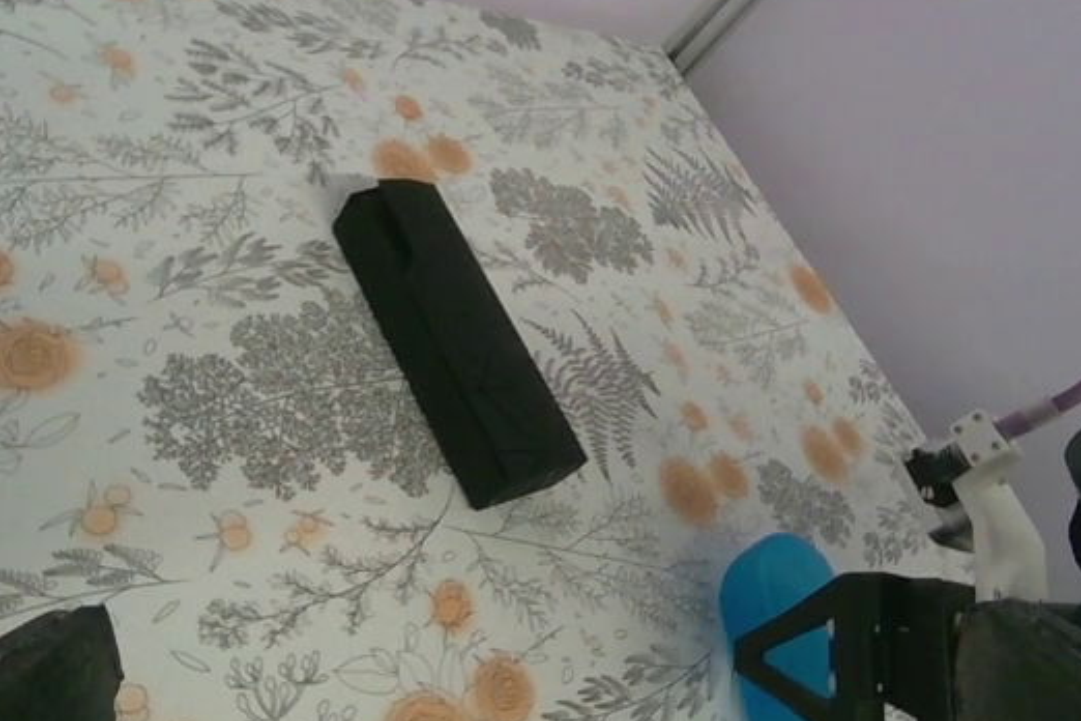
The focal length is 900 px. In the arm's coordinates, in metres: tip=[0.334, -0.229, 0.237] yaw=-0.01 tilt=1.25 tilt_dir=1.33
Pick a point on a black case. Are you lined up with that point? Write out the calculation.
Black case: pixel (508, 442)
Where the gripper would land, going straight down: below the image
Offset right in the image ≈ 0.117 m
Offset up in the image ≈ 0.189 m
Image right, in the arm's axes = (cos(yaw), sin(yaw)) = (cos(-0.01), sin(-0.01)) = (1.000, -0.010)
Image up, in the arm's axes = (-sin(yaw), cos(yaw)) = (0.010, 1.000)
Move = offset right · image right + offset up · image up = 0.117 · (1.000, -0.010) + 0.189 · (0.010, 1.000) = (0.119, 0.188) m
New position = tip + move = (0.334, -0.229) + (0.119, 0.188) = (0.453, -0.041) m
Distance to move = √(0.119² + 0.188²) = 0.222 m
Lined up (within 0.02 m)? 0.222 ≥ 0.02, so no
